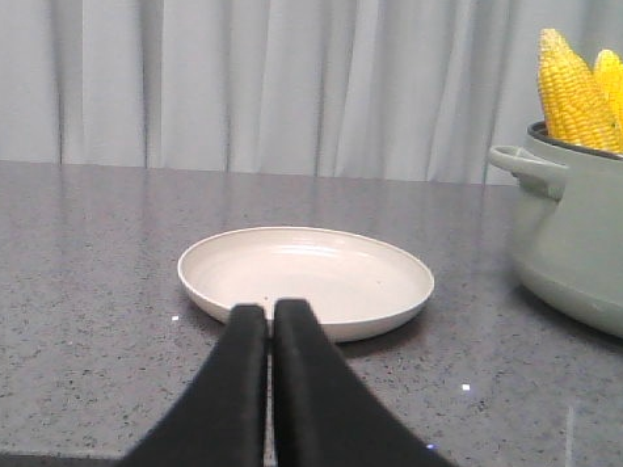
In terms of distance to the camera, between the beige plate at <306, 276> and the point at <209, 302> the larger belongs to the beige plate at <306, 276>.
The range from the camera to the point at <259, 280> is 530 millimetres.
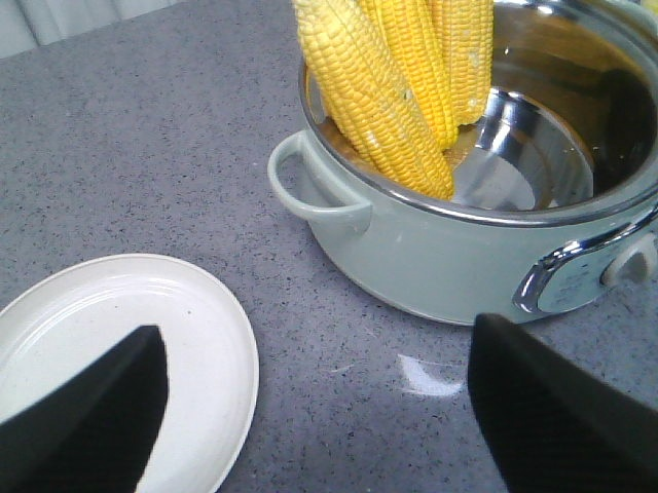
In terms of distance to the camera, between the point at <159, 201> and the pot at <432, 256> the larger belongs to the point at <159, 201>.
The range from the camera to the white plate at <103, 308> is 373 millimetres.
